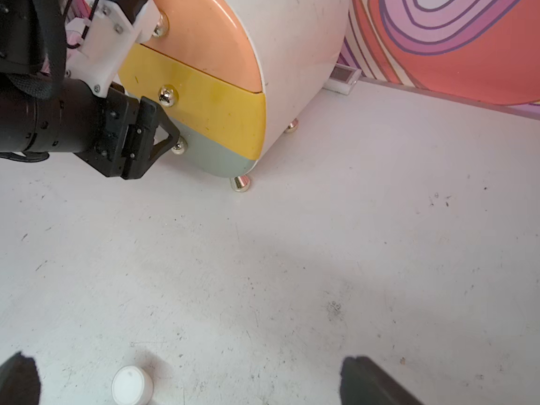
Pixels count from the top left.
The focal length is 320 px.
In this photo, of the point at column 61, row 86 and the point at column 536, row 219, the more distant one is the point at column 536, row 219.
The camera's distance to the point at column 331, row 106 comes out to 542mm.
Straight-line distance, the point at column 390, row 45 to the point at column 155, row 189: 428mm.
When the point at column 390, row 45 and the point at column 515, row 189 are compared by camera distance, the farther is the point at column 390, row 45.
The range from the camera to the point at column 536, row 64 is 528mm.
From the lens, the point at column 155, row 189 is about 437mm away.
